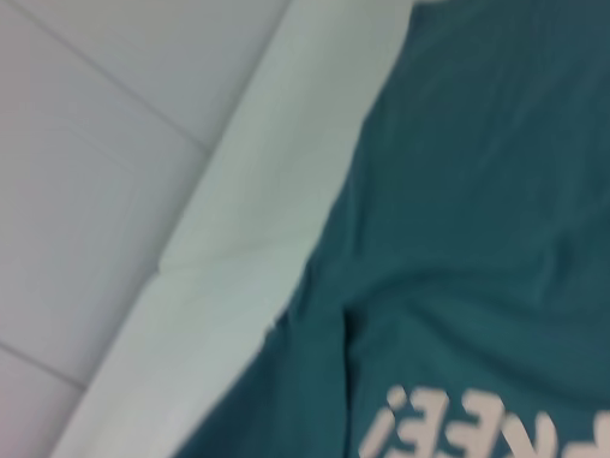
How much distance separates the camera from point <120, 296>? Roughly 967 mm.
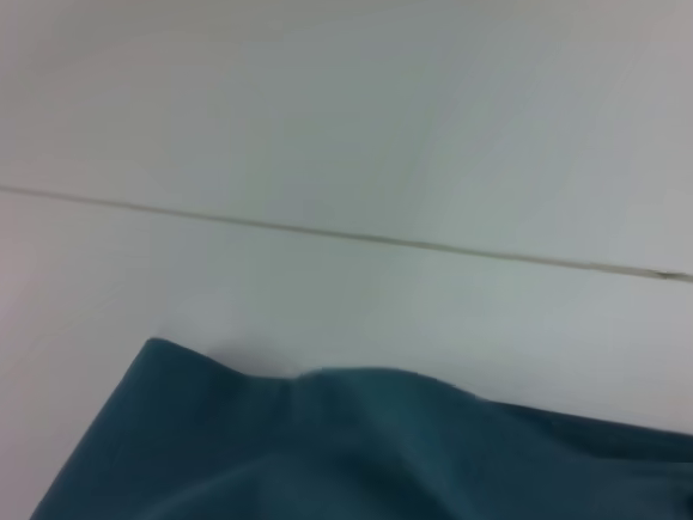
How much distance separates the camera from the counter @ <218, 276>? Roughly 372 mm.
